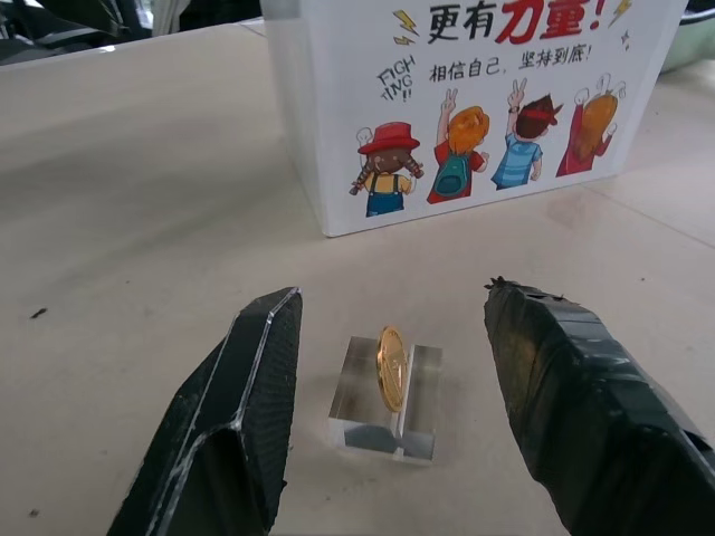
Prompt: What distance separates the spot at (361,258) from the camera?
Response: roughly 21cm

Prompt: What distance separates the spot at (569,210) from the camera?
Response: roughly 22cm

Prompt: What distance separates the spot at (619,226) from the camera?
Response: roughly 21cm

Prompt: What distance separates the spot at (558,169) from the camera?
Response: roughly 23cm

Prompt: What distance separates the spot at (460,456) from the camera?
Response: roughly 13cm

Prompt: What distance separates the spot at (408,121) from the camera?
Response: roughly 18cm

